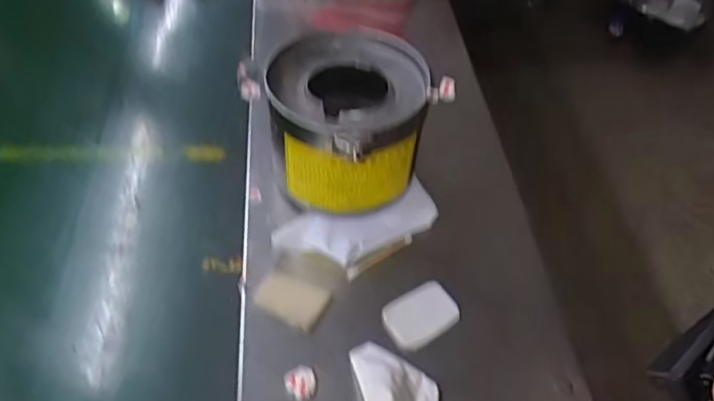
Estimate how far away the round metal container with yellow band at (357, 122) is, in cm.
53.2
